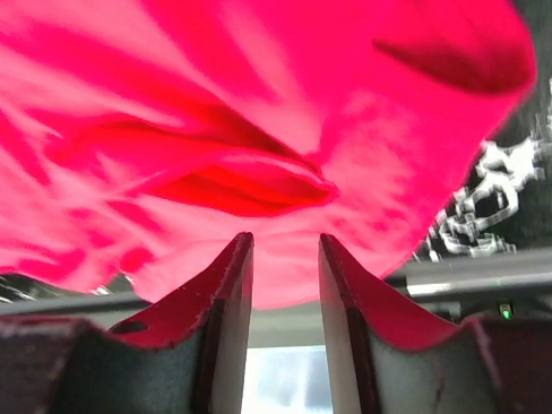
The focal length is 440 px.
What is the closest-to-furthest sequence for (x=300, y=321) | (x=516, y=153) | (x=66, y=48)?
(x=66, y=48) → (x=516, y=153) → (x=300, y=321)

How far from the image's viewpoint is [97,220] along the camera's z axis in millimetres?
283

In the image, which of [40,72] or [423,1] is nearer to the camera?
[423,1]

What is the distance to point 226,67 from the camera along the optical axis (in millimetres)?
159

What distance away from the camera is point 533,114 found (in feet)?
0.62

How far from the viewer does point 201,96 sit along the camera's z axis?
185mm

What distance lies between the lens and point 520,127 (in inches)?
7.68

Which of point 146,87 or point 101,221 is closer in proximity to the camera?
point 146,87

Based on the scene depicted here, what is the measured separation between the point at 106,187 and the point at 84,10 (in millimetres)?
85

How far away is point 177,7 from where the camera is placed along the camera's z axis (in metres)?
0.14

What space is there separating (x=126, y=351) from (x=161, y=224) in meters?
0.25

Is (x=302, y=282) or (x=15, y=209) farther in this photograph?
(x=302, y=282)

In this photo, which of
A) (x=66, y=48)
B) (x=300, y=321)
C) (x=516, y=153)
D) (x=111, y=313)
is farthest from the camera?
(x=111, y=313)

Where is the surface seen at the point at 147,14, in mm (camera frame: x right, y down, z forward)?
(-44, -66, 149)

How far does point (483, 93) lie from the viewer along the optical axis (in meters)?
0.16

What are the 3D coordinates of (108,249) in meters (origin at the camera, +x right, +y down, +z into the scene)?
(-0.115, 0.029, 0.308)

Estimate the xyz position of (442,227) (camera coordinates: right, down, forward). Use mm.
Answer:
(103, 13, 270)

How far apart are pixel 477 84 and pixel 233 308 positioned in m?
0.13

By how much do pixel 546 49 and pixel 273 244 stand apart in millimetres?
189

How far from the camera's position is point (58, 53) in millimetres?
170

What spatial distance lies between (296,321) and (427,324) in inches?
14.06

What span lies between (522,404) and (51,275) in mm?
355

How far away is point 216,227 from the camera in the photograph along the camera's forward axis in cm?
28.4
